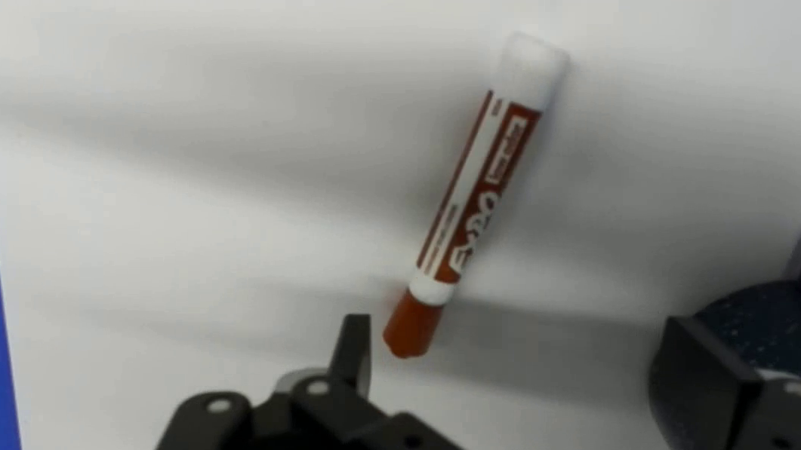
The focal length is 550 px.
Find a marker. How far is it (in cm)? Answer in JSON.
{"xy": [477, 197], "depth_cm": 17.7}
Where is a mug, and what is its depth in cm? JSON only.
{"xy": [760, 316], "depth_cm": 20.8}
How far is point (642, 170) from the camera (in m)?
0.195
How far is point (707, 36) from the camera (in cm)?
17.2
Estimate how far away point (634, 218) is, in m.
0.204
